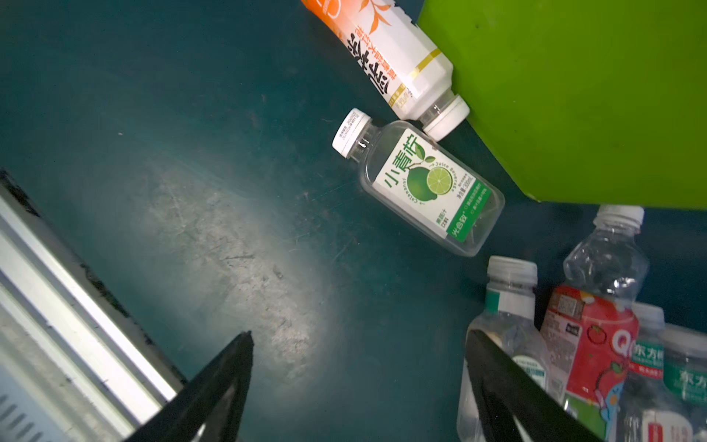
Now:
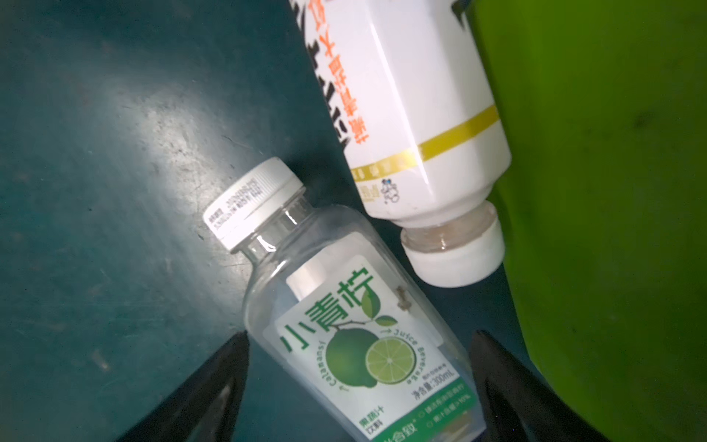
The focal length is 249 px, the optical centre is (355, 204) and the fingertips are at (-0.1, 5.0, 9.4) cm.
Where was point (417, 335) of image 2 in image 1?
[447, 162]
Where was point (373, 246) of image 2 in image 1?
[411, 126]
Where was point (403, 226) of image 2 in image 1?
[420, 114]
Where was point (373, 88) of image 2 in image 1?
[393, 55]
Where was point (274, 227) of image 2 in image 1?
[365, 135]
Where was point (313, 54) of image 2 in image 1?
[366, 56]
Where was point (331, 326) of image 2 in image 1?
[406, 168]
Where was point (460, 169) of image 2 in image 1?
[434, 70]
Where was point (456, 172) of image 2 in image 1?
[433, 71]
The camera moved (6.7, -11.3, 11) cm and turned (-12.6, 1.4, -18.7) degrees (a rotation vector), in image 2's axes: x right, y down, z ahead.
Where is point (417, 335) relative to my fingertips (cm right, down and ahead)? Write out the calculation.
Same point in image 1: (447, 162)
Lens distortion: small
Corrected for the turn = (447, 162) rotated by (12.6, -1.4, 18.7) degrees = (463, 137)
Disparity in y = 137 - 335 = -198 px
Pixels from centre = 137 - 204 = -67 px
Depth = (focal length * move down - pixels from centre * move ahead) / disparity = (249 * (-11.3) - (-67) * 11) / (-198) = (-2813.7 - (-737)) / (-198) = -2076.7 / (-198) = 10.5 cm
Right of the camera ≈ 2.7 cm
Down from the camera ≈ 5.2 cm
Offset = (right, down, depth) - fingertips = (2.7, 5.2, 10.5) - (-0.1, 5.0, 9.4) = (2.8, 0.2, 1.1) cm
Is that point where the fingertips would close? maybe
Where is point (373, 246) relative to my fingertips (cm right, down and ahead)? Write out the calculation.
Same point in image 1: (411, 126)
Lens distortion: small, but non-square pixels can throw off triangulation
Depth ≈ 10.4 cm
Right of the camera = (x - centre x) * depth / focal length = (373 - 355) * 10.4 / 249 = 0.8 cm
Down from the camera = (y - centre y) * depth / focal length = (246 - 204) * 10.4 / 249 = 1.8 cm
Offset = (right, down, depth) - fingertips = (0.8, 1.8, 10.4) - (-0.1, 5.0, 9.4) = (0.9, -3.2, 1.0) cm
Is that point where the fingertips would close? no
